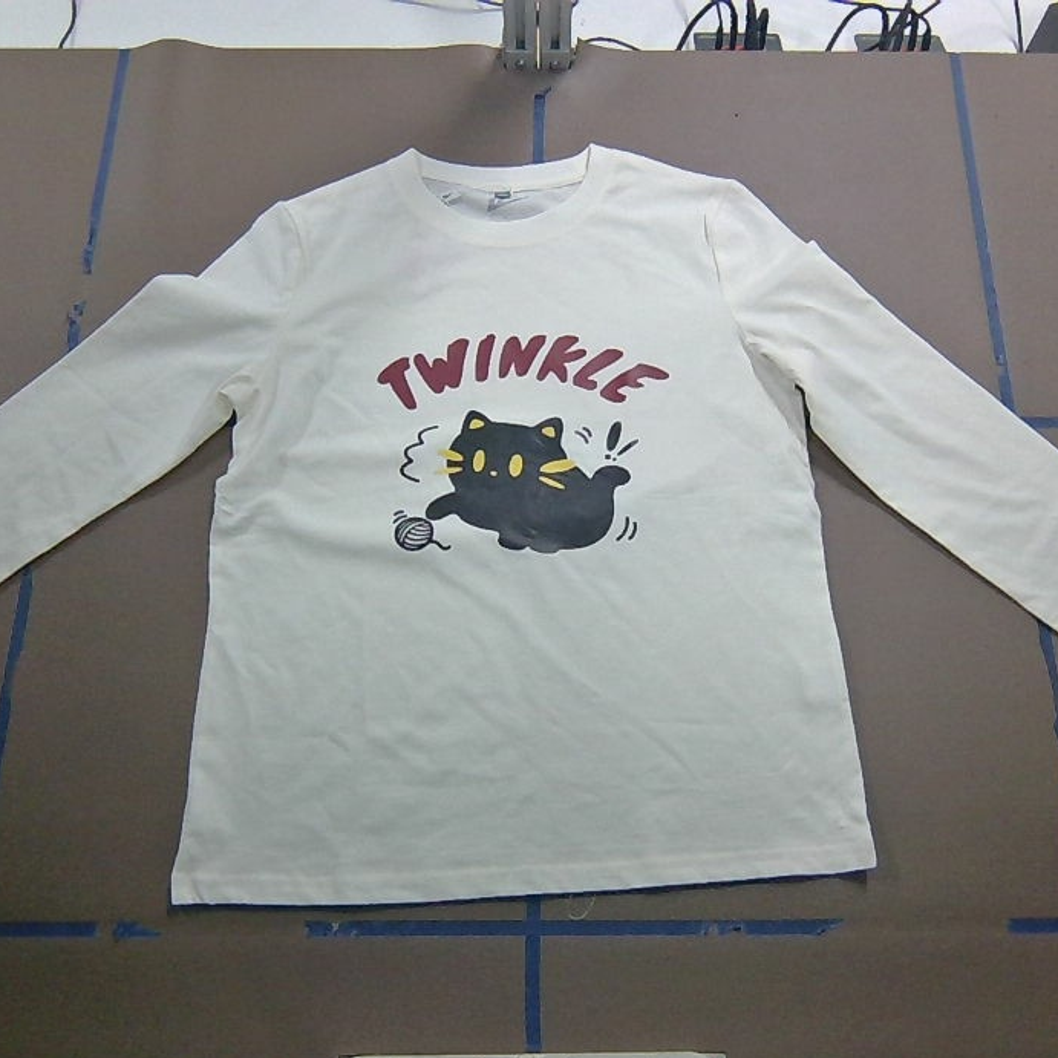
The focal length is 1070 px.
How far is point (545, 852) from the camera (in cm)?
77.4
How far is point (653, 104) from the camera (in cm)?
102.2
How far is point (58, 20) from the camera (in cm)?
119.3
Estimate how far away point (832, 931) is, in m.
0.76
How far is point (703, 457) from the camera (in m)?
0.88
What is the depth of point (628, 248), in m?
0.95
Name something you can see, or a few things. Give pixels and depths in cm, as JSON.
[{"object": "aluminium frame post", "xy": [538, 35], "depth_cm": 99.3}]
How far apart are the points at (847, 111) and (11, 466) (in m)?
0.82
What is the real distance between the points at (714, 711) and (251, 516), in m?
0.40
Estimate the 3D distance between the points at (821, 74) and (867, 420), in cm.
37.7
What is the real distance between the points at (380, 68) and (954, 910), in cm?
89.5
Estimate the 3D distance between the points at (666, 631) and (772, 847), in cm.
17.8
